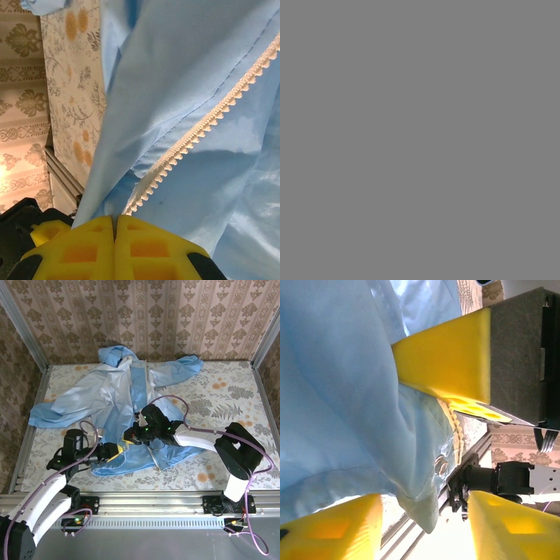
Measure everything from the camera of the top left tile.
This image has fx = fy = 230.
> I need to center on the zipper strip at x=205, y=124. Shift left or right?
right
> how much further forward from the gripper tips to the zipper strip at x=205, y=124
30mm
